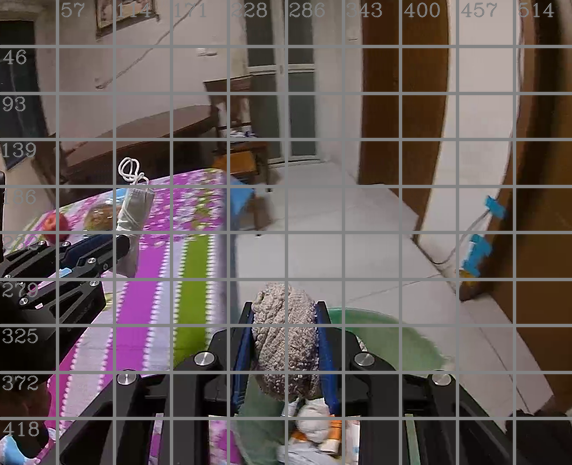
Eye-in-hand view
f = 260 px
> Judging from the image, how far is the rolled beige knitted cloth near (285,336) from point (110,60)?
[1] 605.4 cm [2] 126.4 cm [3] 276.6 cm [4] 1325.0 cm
3
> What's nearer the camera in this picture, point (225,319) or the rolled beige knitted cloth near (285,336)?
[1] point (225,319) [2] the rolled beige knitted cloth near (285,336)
2
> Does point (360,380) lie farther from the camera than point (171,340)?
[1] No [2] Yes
1
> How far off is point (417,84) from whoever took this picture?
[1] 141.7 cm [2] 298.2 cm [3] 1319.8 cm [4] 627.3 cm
1
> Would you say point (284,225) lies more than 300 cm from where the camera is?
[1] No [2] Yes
1
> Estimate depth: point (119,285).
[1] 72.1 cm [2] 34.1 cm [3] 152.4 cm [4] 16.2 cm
2
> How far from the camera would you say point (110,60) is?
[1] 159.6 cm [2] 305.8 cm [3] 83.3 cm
1
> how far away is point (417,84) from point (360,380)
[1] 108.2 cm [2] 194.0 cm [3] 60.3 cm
2
